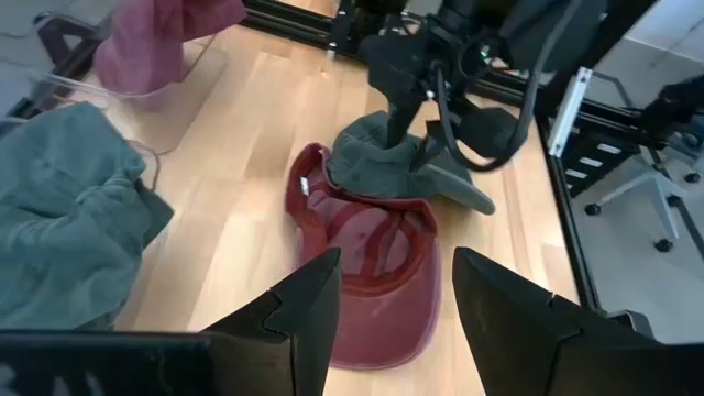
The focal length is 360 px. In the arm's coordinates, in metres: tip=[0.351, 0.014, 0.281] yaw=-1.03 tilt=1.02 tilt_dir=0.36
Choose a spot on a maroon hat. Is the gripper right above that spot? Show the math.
Maroon hat: at (374, 264)
Going straight down, the gripper lands: below the picture
Gap right in the picture ≈ 0.086 m
Gap up in the picture ≈ 0.142 m
Picture right, in the arm's axes = (cos(yaw), sin(yaw)) = (cos(-1.03), sin(-1.03)) = (0.515, -0.857)
Picture up, in the arm's axes = (-sin(yaw), cos(yaw)) = (0.857, 0.515)
Move = gap right · picture right + gap up · picture up = 0.086 · (0.515, -0.857) + 0.142 · (0.857, 0.515) = (0.166, -0.001) m
Target = tip + move = (0.351, 0.014) + (0.166, -0.001) = (0.517, 0.013) m
Distance to move = √(0.166² + (-0.001)²) = 0.166 m
Lined up (within 0.02 m)? 0.166 ≥ 0.02, so no
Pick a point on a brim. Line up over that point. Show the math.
Brim: at (468, 193)
Going straight down, the gripper lands: below the picture
Gap right in the picture ≈ 0.191 m
Gap up in the picture ≈ 0.223 m
Picture right, in the arm's axes = (cos(yaw), sin(yaw)) = (cos(-1.03), sin(-1.03)) = (0.515, -0.857)
Picture up, in the arm's axes = (-sin(yaw), cos(yaw)) = (0.857, 0.515)
Move = gap right · picture right + gap up · picture up = 0.191 · (0.515, -0.857) + 0.223 · (0.857, 0.515) = (0.289, -0.049) m
Target = tip + move = (0.351, 0.014) + (0.289, -0.049) = (0.640, -0.035) m
Distance to move = √(0.289² + (-0.049)²) = 0.293 m
Lined up before the move (within 0.02 m)? 0.293 ≥ 0.02, so no
